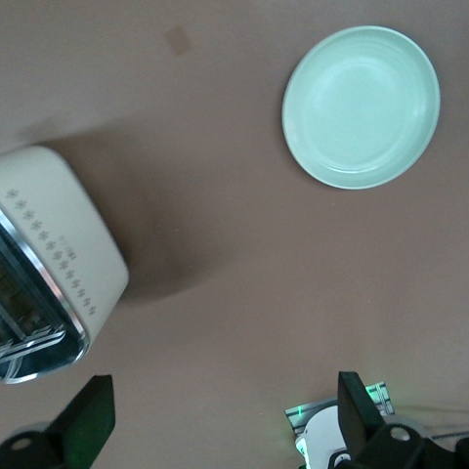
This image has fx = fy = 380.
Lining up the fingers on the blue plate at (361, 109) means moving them 6.0 in right and 8.0 in up.
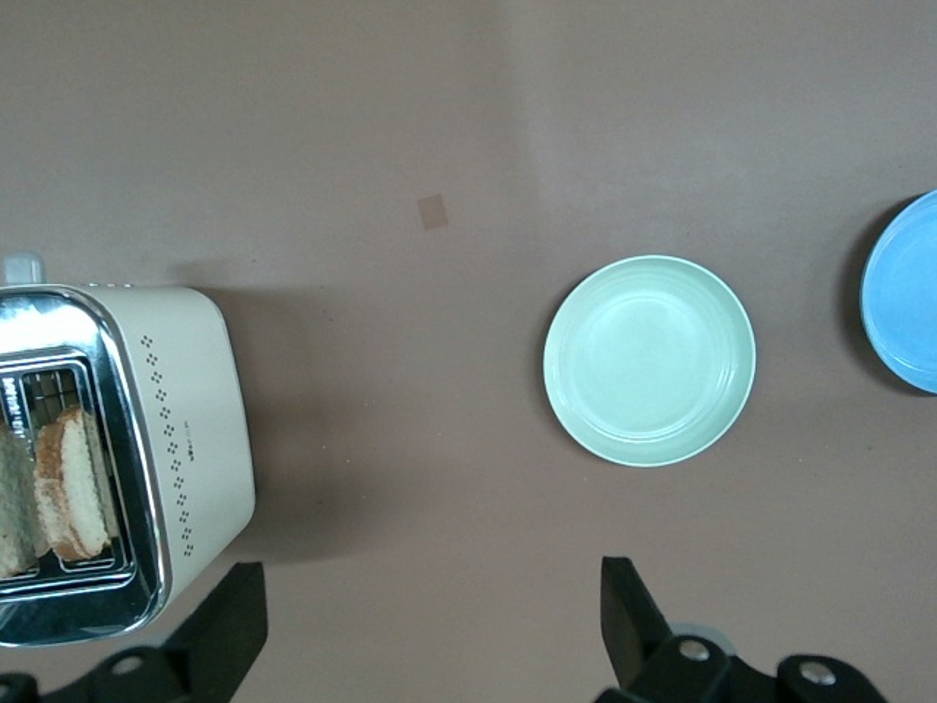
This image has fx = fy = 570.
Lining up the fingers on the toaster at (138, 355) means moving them 8.7 in left and 1.7 in up.
